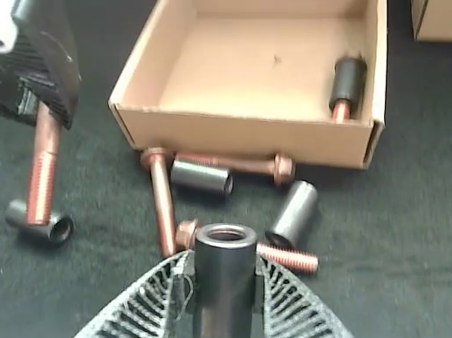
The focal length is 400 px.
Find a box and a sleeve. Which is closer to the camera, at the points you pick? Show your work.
Box: at (241, 131), depth ≈ 22.3 cm
Sleeve: at (224, 288), depth ≈ 11.7 cm
Comparison: 11.7 < 22.3
Closer to the camera: sleeve
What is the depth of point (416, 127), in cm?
24.9
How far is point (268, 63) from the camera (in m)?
0.290
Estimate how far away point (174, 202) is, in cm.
24.0
